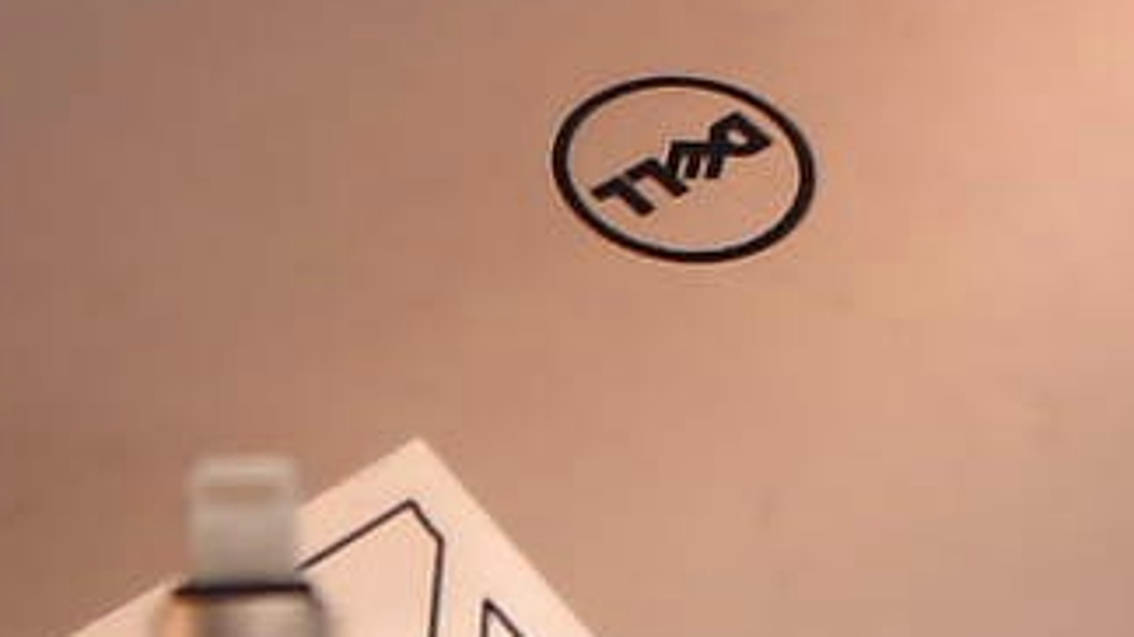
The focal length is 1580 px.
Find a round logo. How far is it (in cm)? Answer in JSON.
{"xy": [673, 162], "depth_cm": 24.6}
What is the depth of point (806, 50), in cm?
26.1
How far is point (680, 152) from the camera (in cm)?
24.7
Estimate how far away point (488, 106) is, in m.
0.253
